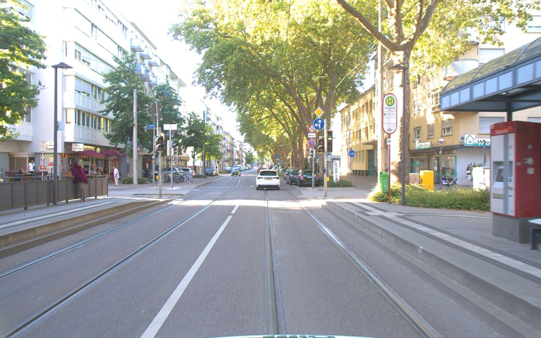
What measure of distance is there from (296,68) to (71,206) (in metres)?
21.6

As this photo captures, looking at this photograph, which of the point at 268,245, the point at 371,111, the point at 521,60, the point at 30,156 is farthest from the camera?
the point at 371,111

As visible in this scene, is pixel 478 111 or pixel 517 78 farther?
pixel 478 111

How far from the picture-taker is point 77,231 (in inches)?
423

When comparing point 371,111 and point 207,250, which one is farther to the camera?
point 371,111

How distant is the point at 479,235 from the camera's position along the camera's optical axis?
27.4ft

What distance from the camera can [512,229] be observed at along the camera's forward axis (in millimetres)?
7913

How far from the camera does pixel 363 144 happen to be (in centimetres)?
7271

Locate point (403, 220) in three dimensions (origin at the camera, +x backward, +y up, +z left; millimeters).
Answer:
(-10570, -1210, -2975)

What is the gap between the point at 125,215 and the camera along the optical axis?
1456 centimetres

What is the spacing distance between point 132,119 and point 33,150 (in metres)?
8.23

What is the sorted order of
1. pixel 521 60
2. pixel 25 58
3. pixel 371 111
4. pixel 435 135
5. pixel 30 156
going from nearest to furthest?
pixel 521 60, pixel 25 58, pixel 30 156, pixel 435 135, pixel 371 111

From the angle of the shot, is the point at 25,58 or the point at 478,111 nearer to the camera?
the point at 478,111

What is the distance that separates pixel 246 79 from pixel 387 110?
22.1m

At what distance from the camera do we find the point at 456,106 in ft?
27.1

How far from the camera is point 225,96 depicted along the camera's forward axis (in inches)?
1702

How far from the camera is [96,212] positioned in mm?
12545

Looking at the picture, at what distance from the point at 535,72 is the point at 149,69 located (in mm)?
61367

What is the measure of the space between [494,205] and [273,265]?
429cm

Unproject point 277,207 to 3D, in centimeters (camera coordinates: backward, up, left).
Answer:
(-1837, -158, -9)

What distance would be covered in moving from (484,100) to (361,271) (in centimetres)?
419

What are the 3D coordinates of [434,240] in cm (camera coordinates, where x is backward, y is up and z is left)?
(-764, -119, -269)

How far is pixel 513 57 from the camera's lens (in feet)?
20.9
